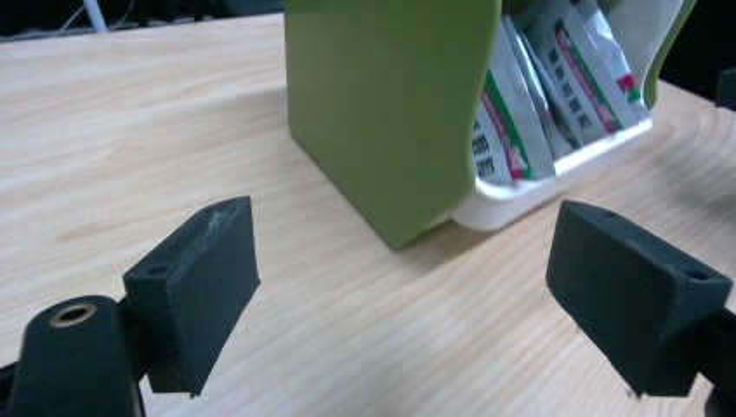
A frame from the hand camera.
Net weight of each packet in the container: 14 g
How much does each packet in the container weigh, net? Each packet has a net weight of 14 g.
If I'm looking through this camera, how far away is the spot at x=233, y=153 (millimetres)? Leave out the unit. 234
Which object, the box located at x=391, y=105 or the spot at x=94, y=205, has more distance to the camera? spot at x=94, y=205
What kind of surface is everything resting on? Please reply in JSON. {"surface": "light wood-grain tabletop"}
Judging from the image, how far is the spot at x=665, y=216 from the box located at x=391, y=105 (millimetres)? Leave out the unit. 204
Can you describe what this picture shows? Two dark gripper fingers reach towards a green and white container holding several silvery packets with printed labels.
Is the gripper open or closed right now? It's open.
